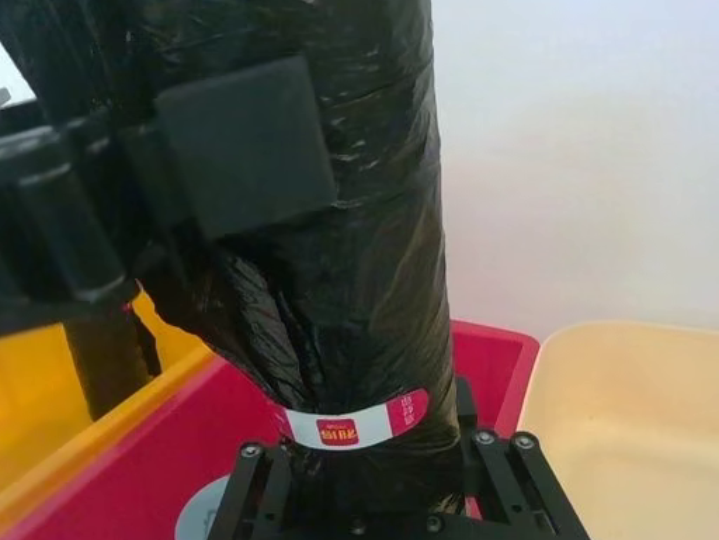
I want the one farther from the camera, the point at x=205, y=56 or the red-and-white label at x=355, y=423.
The red-and-white label at x=355, y=423
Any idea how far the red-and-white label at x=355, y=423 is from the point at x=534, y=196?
Around 33.8 cm
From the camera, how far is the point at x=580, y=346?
Around 34.7 cm
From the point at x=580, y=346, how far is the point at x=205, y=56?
Around 33.0 cm
